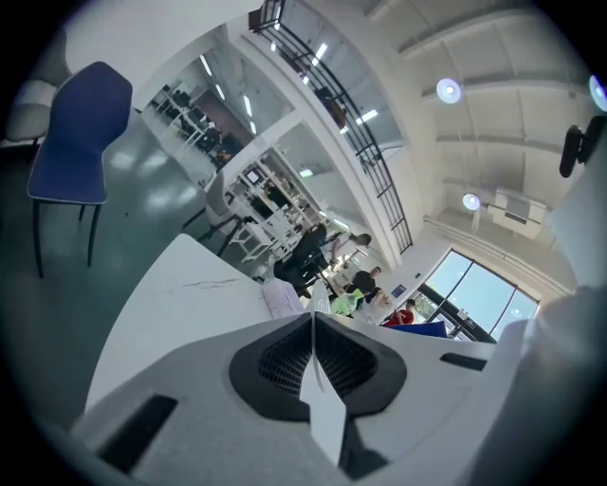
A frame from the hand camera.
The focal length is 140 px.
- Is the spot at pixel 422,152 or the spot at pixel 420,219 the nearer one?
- the spot at pixel 422,152
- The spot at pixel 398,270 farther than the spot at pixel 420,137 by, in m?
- 1.46 meters
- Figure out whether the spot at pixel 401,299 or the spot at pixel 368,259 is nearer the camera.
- the spot at pixel 401,299
